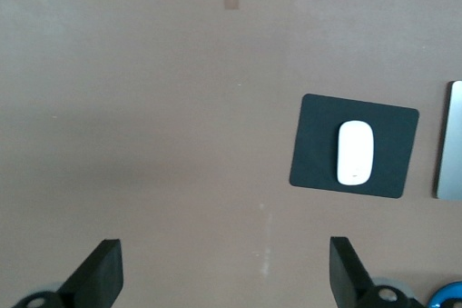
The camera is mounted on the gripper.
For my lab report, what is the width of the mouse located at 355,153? Approx. 6.1 centimeters.
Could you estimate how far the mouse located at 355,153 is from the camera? Approx. 58.7 centimeters.
